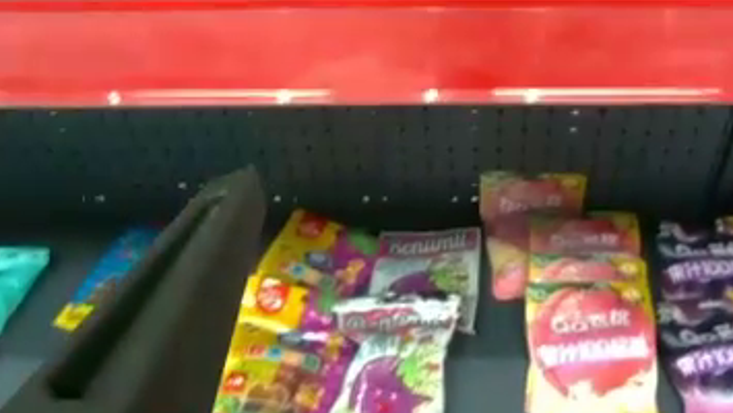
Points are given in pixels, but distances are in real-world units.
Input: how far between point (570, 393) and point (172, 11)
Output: 432mm
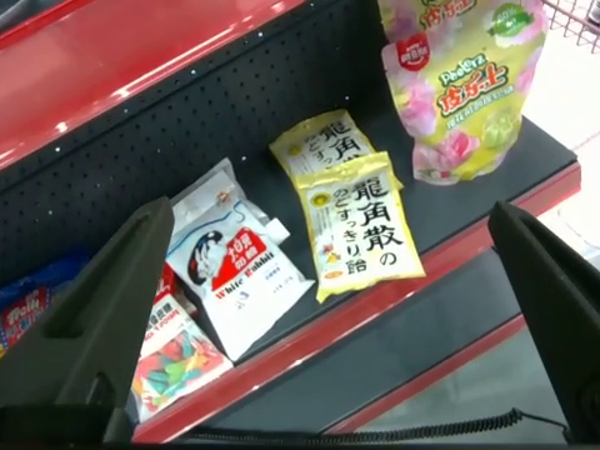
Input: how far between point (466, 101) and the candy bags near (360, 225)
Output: 189mm
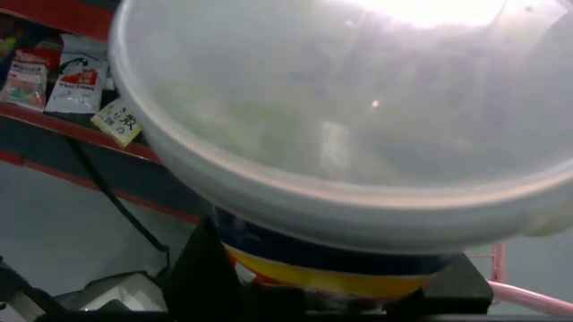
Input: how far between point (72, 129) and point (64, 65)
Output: 171mm
